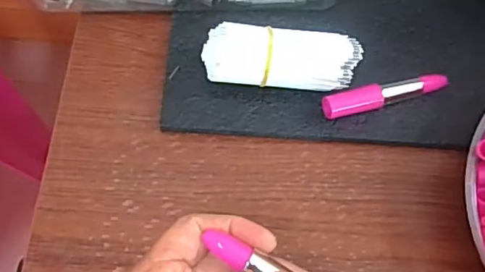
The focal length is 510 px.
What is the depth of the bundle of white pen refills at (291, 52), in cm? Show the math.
Edges: (201, 50), (357, 65)
Actual size ≈ 11.5 cm
Size in the image = √((357 − 201)² + (65 − 50)²) = 157 px
Distance = focal length × actual size ÷ size in the image = 510 × 11.5 ÷ 157 = 37.4 cm
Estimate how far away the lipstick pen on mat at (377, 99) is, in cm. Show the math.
Edges: (322, 109), (447, 78)
Actual size ≈ 9.8 cm
Size in the image = √((447 − 322)² + (109 − 78)²) = 129 px
Distance = focal length × actual size ÷ size in the image = 510 × 9.8 ÷ 129 = 38.7 cm
